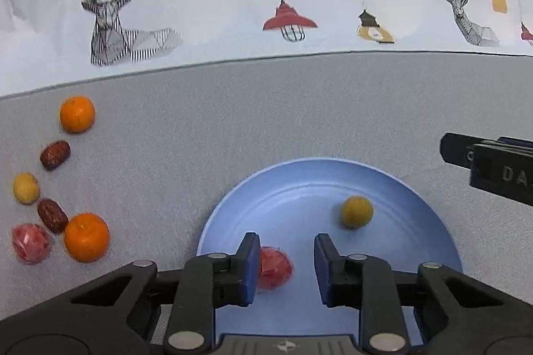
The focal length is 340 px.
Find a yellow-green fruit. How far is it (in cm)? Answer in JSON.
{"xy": [357, 212], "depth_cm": 26.8}
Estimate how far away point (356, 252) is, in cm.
25.8
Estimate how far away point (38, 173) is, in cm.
25.9
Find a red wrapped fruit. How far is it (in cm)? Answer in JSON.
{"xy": [275, 267], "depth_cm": 21.9}
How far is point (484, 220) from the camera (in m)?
0.296
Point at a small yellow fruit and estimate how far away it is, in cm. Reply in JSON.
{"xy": [26, 188], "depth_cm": 22.8}
